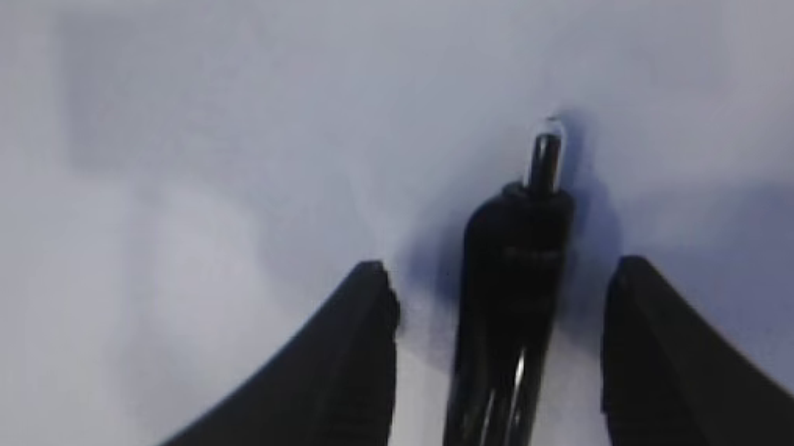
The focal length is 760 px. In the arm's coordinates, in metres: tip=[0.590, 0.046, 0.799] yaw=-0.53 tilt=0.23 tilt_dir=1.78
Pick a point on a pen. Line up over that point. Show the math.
Pen: at (513, 360)
Going straight down, the gripper lands at: (494, 281)
Error right in the image ≈ 0.003 m
Error up in the image ≈ -0.010 m
Image right, in the arm's axes = (cos(yaw), sin(yaw)) = (cos(-0.53), sin(-0.53)) = (0.863, -0.506)
Image up, in the arm's axes = (-sin(yaw), cos(yaw)) = (0.506, 0.863)
Move = error right × image right + error up × image up = 0.003 × (0.863, -0.506) + (-0.010) × (0.506, 0.863) = (-0.002, -0.010) m
New position = tip + move = (0.590, 0.046) + (-0.002, -0.010) = (0.588, 0.036) m
Length of the move = √((-0.002)² + (-0.010)²) = 0.010 m
Lined up before the move (within 0.02 m)? 0.010 < 0.02, so yes
